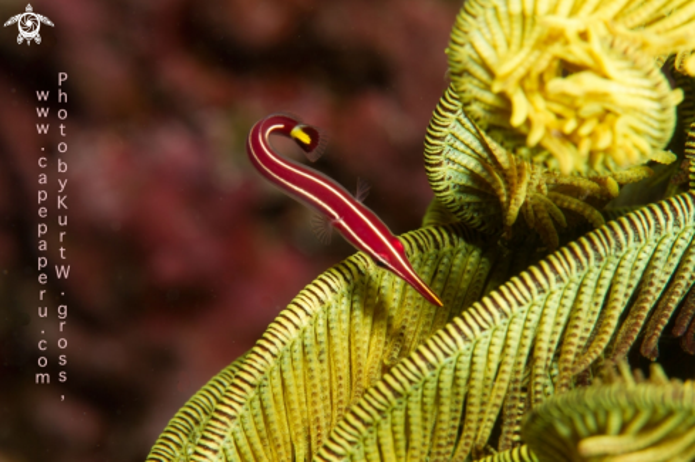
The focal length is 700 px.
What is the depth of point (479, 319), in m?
0.075
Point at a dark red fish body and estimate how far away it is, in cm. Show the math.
Pixel: (329, 196)
Edge pixels: (253, 125), (441, 304)
Size in the image = √((441 - 253)² + (304 - 125)²) = 260 px
Real size ≈ 3.2 cm
Distance from the camera = focal length × real size / size in the image = 700 × 3.2 / 260 = 8.6 cm
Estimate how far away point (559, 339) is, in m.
0.078
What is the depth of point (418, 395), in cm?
7.7
